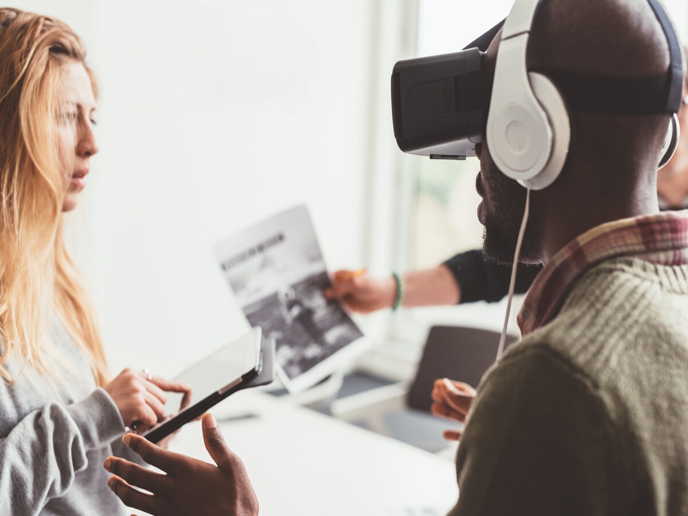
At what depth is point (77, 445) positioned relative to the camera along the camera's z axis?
808 millimetres

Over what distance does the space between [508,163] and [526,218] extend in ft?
0.18

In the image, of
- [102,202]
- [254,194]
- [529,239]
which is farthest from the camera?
[254,194]

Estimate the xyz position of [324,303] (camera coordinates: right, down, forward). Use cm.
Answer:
(-4, 10, 130)

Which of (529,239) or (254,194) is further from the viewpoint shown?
(254,194)

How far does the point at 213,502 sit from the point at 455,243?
8.81 feet

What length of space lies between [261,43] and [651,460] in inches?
98.1

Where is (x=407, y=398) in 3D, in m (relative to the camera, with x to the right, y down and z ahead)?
(0.24, 0.52, 2.22)

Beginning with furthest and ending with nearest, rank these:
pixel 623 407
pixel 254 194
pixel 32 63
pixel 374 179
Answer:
pixel 374 179 → pixel 254 194 → pixel 32 63 → pixel 623 407

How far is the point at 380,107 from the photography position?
322 centimetres

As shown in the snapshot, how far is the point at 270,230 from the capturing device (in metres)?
1.18

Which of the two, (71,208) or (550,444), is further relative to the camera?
(71,208)

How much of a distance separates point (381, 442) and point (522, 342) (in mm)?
963

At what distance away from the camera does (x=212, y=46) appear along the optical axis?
243 cm

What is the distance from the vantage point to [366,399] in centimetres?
217

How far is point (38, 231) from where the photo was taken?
947 mm

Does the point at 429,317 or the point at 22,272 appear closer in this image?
the point at 22,272

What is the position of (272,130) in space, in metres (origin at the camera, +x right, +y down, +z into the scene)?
(-0.33, -0.58, 2.75)

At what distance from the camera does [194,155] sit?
246cm

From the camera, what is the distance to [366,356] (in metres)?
3.46

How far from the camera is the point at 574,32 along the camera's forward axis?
0.51 m

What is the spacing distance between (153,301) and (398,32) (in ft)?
6.31

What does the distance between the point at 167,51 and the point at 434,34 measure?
1.07 meters
